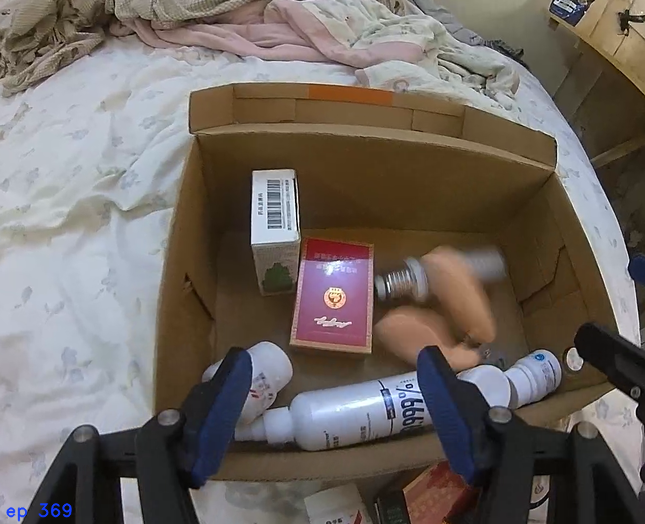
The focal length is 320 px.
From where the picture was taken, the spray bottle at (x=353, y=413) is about 0.16 m away.
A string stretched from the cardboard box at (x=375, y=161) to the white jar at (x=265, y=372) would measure 0.15 m.
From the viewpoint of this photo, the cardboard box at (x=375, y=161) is 0.20 m away.
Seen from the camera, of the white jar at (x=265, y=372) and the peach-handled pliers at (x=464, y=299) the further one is the peach-handled pliers.
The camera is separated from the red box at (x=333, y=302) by 0.21 m.
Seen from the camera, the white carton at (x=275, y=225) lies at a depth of 0.17 m.
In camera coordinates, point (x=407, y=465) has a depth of 0.11 m.
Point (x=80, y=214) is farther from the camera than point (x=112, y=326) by 0.04 m.
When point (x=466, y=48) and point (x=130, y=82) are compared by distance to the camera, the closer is point (x=130, y=82).
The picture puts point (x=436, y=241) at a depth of 0.27 m.
